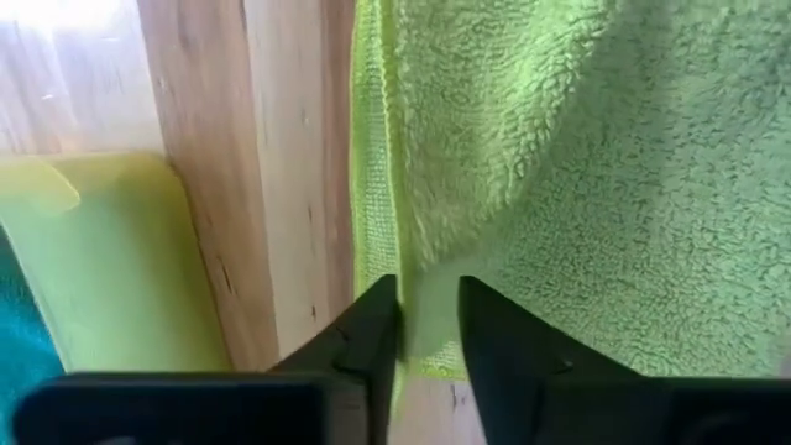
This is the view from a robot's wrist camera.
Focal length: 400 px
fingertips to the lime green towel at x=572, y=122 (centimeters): 6.6
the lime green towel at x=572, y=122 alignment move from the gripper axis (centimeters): right 4.2, up 4.4
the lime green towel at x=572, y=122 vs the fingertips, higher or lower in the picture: higher
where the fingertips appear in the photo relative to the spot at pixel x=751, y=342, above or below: above
